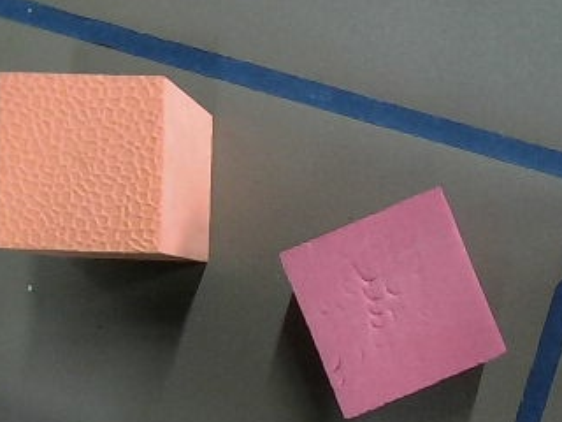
Query: In the real world, how wide is the crimson cube? Use inches. Round it.
Result: 2 inches
Query: How far is the crimson cube from me, looking through this camera? Use inches. Round it.
Result: 11 inches
